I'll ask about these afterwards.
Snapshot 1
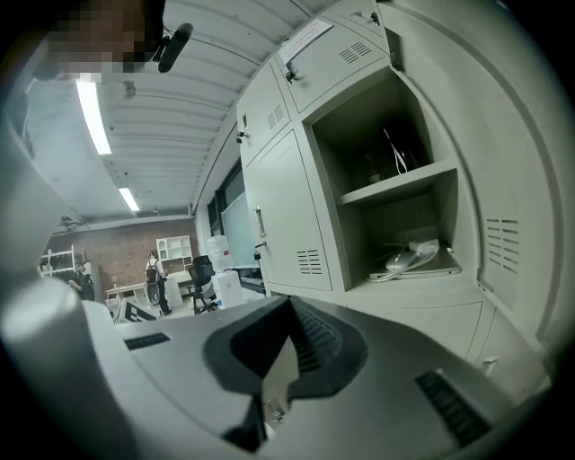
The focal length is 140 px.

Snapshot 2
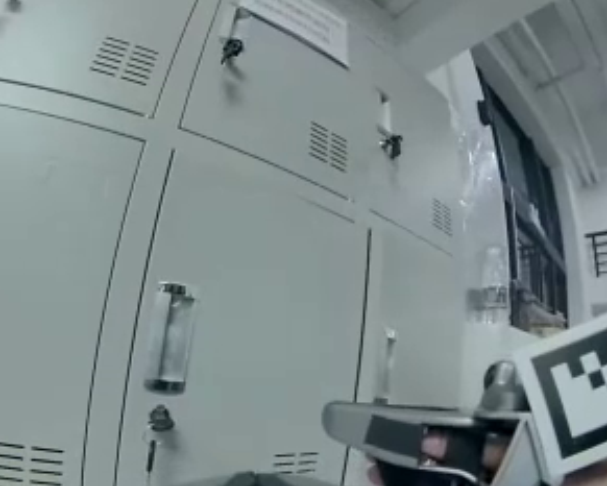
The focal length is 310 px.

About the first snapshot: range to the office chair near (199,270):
2.13 m.
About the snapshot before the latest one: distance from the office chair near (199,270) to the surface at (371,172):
2.74 m.
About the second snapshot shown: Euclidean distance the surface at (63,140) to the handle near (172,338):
0.23 m.
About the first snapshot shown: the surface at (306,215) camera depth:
0.32 m.
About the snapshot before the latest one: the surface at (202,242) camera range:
3.46 m.
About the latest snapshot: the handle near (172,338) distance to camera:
0.28 m.
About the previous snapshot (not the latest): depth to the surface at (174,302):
2.88 m.
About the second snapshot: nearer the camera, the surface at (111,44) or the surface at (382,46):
The surface at (111,44).
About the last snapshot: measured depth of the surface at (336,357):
0.39 m.
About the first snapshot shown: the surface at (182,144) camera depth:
1.66 m.
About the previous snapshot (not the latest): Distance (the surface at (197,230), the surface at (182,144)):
2.86 m.
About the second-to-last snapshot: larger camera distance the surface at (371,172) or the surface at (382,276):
The surface at (371,172).
